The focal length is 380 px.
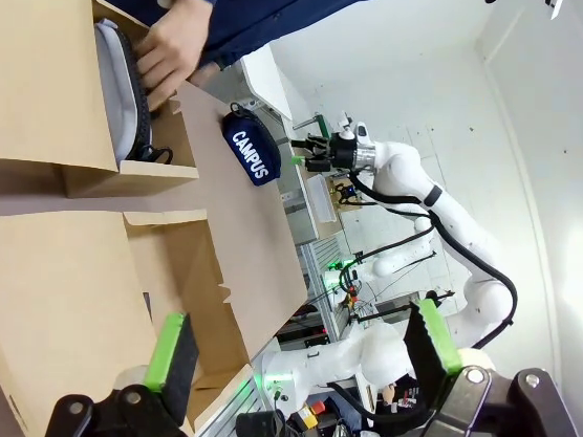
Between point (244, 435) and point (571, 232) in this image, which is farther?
point (571, 232)

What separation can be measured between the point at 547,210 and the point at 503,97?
3.871ft

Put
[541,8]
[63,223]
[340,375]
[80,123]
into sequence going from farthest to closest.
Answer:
[541,8] > [340,375] > [80,123] > [63,223]

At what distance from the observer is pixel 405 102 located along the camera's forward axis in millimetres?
3531

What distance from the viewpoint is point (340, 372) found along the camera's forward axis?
0.973m

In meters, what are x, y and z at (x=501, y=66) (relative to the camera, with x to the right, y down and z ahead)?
(2.041, -1.466, 3.093)

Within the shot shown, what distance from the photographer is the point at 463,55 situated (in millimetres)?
3372

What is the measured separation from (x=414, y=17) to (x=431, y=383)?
3313mm

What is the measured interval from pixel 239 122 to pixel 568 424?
913 mm

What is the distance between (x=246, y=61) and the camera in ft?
4.371

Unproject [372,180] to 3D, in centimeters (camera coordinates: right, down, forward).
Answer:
(22.9, -10.6, 105.1)

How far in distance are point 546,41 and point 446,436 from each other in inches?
130.62

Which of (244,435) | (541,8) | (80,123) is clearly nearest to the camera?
(80,123)

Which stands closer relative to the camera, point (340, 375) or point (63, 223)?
point (63, 223)

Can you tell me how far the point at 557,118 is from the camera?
2.531 m

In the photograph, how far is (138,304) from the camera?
0.332 meters

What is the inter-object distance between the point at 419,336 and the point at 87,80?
0.378 metres

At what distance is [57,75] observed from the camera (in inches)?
11.26

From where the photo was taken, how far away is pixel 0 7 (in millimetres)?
216

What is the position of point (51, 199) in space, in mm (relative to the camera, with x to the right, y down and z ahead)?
(-263, -21, 361)

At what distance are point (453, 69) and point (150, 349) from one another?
390.4 centimetres

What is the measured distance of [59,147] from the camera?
27.5 cm
